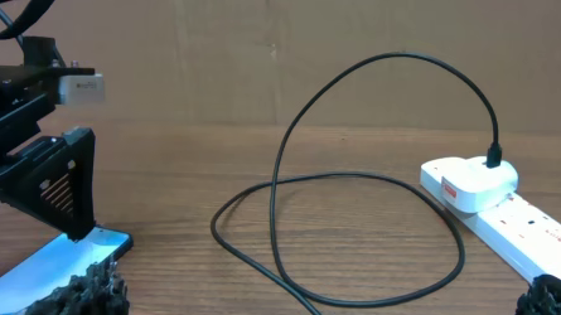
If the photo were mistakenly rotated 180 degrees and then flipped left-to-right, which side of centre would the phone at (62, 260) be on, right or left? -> left
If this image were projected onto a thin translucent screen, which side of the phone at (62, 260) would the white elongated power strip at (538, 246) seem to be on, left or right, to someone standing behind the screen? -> left
